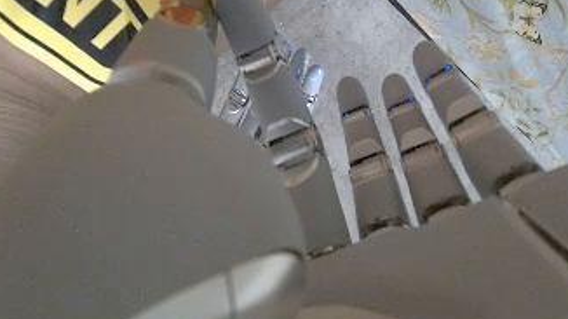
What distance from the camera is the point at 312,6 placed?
877 millimetres

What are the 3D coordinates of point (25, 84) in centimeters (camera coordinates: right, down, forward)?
(-23.6, -6.5, 39.3)

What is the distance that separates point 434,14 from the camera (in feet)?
2.375

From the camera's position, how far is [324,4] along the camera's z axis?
0.881 meters

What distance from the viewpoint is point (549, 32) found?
55.4 cm

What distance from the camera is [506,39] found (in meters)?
0.632

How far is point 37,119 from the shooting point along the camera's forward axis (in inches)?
18.23

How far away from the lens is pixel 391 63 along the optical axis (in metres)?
0.895

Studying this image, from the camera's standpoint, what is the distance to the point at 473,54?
726 millimetres

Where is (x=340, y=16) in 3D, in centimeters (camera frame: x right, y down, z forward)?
(13.7, -30.9, 88.5)

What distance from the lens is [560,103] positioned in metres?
0.650
